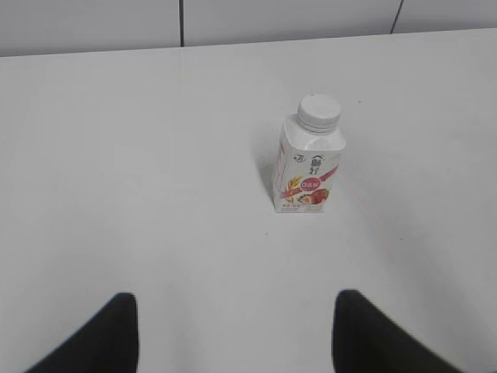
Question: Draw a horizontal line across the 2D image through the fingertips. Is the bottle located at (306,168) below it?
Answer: no

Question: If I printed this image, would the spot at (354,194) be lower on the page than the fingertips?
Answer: no

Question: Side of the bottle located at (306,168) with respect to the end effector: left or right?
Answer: right

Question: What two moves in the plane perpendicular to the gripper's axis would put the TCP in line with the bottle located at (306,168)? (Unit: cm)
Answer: right by 7.0 and down by 4.3

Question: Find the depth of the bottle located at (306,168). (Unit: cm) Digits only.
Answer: 39.9

